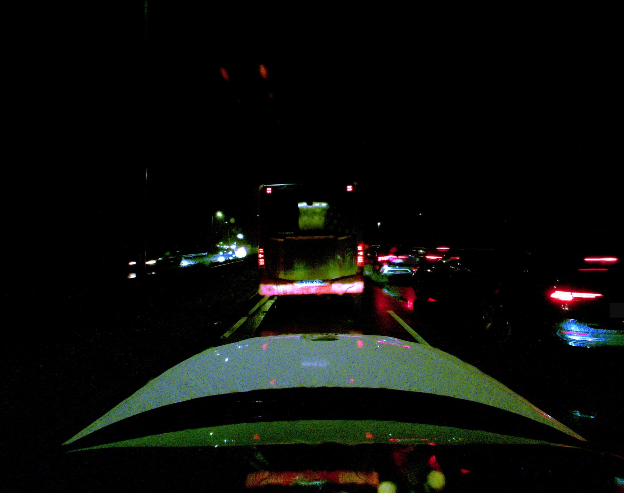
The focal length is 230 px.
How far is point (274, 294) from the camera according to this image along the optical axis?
18.2 feet

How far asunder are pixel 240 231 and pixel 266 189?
59.1 metres

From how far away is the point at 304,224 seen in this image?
5502 millimetres

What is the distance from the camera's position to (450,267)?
517 centimetres

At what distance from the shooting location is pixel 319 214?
5.51 meters

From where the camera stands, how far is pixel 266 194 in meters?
5.55

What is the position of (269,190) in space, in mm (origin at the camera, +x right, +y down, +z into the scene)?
(-1122, -1297, 5615)

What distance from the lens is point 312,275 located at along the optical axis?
216 inches

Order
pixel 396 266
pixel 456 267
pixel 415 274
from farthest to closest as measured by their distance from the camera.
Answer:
pixel 396 266 → pixel 415 274 → pixel 456 267

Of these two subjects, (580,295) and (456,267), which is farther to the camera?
(456,267)

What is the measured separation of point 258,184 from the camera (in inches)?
219

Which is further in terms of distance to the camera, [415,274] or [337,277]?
[415,274]

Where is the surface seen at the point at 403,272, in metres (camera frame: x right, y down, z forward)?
(3.74, 1.17, 10.04)

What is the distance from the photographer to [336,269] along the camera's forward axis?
548 cm

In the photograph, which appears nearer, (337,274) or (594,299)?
(594,299)

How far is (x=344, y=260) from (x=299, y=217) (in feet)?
4.76

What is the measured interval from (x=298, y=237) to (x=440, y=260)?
358cm

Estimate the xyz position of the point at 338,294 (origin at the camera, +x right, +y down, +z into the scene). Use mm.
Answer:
(504, 1135, 5416)

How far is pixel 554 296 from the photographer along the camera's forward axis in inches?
115

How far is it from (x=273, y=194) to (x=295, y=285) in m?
2.20

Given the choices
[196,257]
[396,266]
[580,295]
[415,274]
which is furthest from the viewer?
[196,257]

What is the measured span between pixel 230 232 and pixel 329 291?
70.3 metres

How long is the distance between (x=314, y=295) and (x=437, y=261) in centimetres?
323
